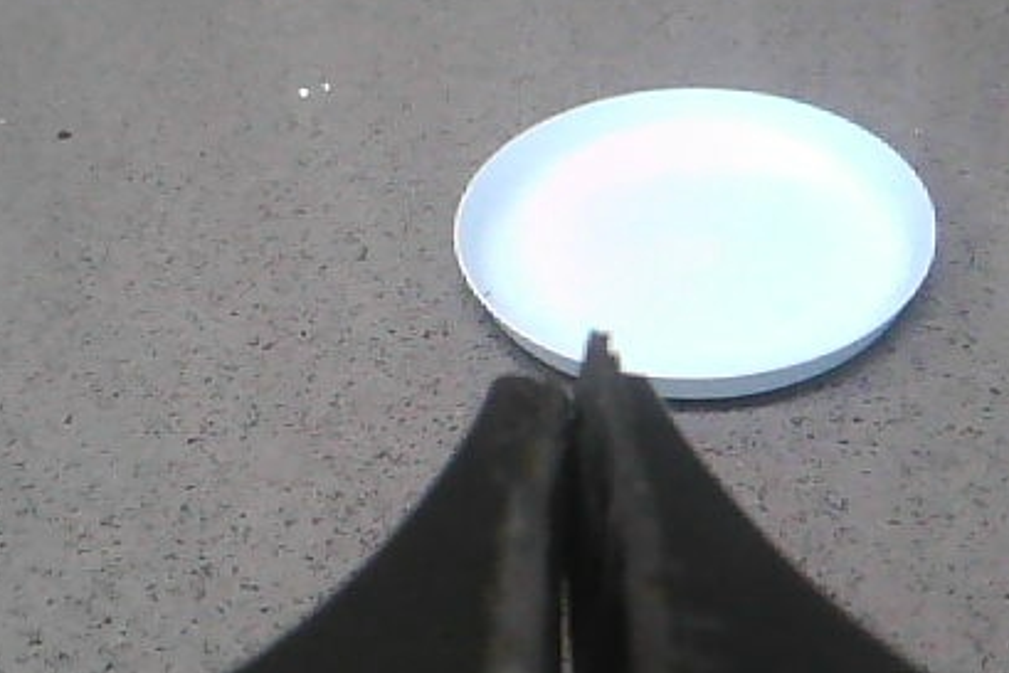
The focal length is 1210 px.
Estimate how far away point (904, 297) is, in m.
0.42
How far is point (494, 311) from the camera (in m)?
0.43
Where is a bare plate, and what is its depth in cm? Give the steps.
Pixel: (696, 240)
Edge pixels: (455, 245), (936, 245)
Span in the image = 936 - 455 = 481 px
Physical span: about 18.0 cm
Distance = focal length * physical span / span in the image = 1210 * 18.0 / 481 = 45.3 cm
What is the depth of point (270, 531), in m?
0.38
